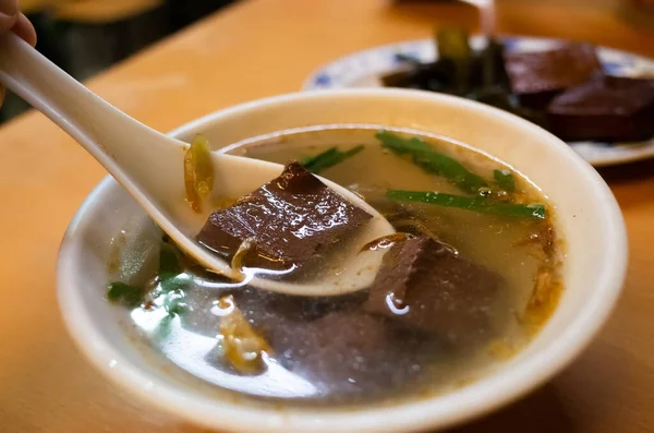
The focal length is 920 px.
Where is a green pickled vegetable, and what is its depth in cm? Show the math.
Location: (470, 203)
Edges: (386, 193), (544, 213)
Apparent span = sqrt((544 - 386)**2 + (213 - 193)**2) = 159 px
Physical span ~ 4.2 cm
Depth = focal length * physical span / apparent span = 920 * 4.2 / 159 = 24.3 cm
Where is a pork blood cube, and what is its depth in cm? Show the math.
Location: (282, 221)
Edges: (197, 239), (367, 213)
Apparent span = sqrt((367 - 197)**2 + (239 - 213)**2) = 172 px
Physical span ~ 4.3 cm
Depth = focal length * physical span / apparent span = 920 * 4.3 / 172 = 23.0 cm
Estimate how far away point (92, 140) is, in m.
0.227
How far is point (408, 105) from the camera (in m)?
0.263
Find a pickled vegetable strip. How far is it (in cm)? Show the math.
Location: (198, 172)
Edges: (197, 212), (200, 134)
Apparent span = sqrt((200 - 197)**2 + (212 - 134)**2) = 78 px
Physical span ~ 2.0 cm
Depth = focal length * physical span / apparent span = 920 * 2.0 / 78 = 23.6 cm
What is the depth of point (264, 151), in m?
0.266
